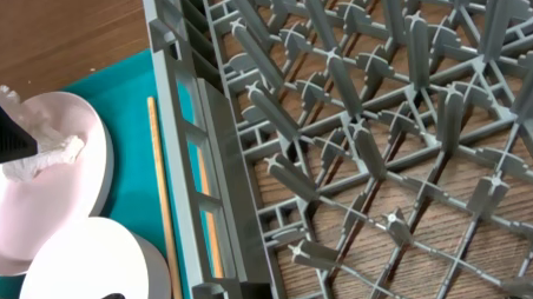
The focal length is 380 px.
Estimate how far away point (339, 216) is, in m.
0.292
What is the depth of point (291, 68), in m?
0.339
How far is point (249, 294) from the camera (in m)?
0.253
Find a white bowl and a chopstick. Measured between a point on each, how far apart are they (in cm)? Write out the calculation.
White bowl: at (96, 261), depth ≈ 32.9 cm
Chopstick: at (175, 271), depth ≈ 31.9 cm
Gap in the image plane ≈ 7.3 cm
Depth gap = 32.9 − 31.9 = 1.0 cm
Distance = √(gap in the image plane² + depth gap²) = √(7.3² + 1.0²) = 7.4 cm
